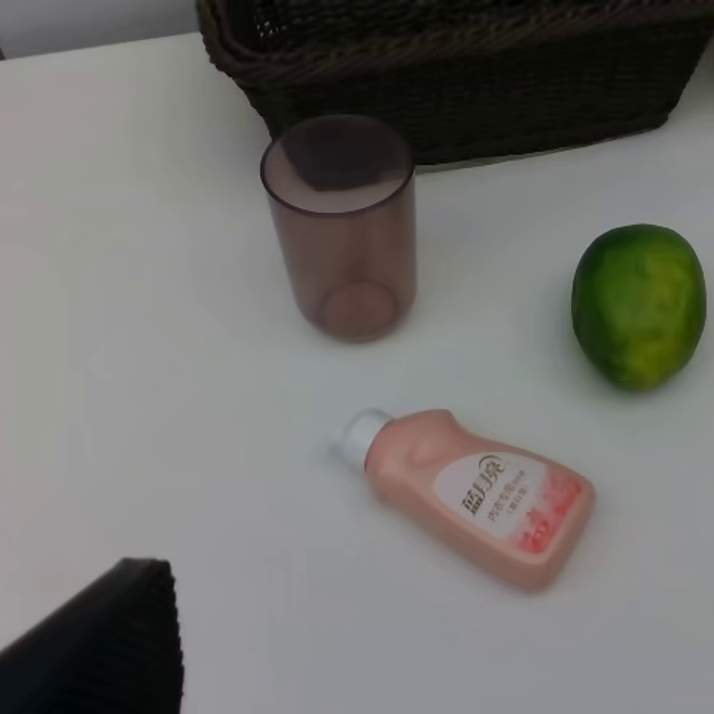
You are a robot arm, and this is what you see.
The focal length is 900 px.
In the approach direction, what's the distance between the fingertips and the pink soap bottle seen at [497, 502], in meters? 0.221
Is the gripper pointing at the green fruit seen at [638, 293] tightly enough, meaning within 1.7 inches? no
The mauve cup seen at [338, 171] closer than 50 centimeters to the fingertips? yes
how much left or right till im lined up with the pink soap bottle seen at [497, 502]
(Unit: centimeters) 2.0 to the right
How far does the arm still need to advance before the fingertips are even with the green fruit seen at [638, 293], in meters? 0.288
